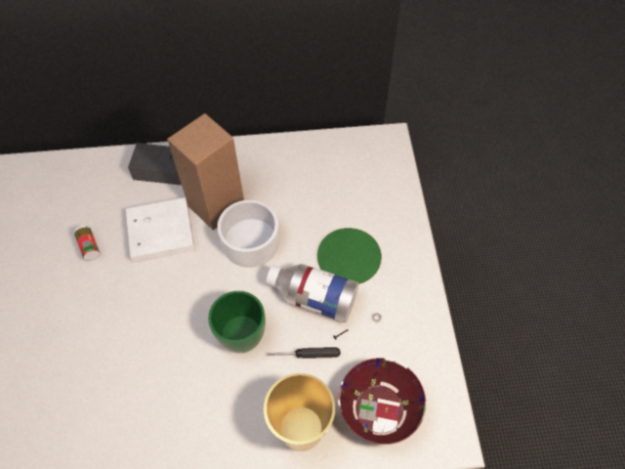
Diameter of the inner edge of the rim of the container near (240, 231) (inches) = 3.2 inches
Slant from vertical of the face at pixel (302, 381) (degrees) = 8°
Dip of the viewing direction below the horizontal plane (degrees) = 59°
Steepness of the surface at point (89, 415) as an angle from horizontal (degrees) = 0°
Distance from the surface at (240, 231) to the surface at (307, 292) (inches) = 6.9 inches
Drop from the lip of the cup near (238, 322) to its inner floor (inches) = 2.4 inches
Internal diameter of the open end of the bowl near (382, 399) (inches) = 4.3 inches
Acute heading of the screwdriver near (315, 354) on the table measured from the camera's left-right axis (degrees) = 2°
